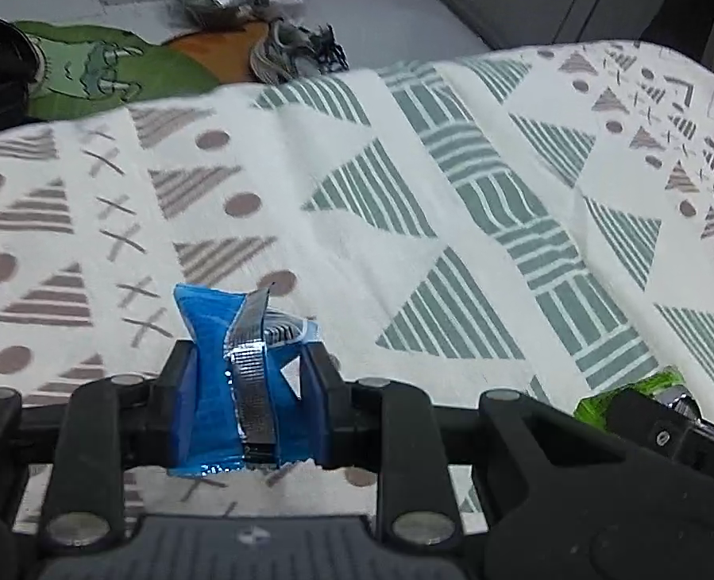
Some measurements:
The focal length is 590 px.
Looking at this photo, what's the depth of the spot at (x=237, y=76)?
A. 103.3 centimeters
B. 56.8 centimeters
A

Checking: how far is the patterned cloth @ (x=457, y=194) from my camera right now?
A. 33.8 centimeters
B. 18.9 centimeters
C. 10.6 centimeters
A

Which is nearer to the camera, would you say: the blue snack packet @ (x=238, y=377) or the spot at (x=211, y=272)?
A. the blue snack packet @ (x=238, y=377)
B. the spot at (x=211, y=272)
A

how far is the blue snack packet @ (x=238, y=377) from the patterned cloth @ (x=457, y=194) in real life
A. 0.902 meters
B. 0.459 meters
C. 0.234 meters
C

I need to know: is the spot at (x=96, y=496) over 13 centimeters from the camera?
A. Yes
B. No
B

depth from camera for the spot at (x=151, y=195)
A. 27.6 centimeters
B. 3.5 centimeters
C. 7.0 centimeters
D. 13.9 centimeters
A

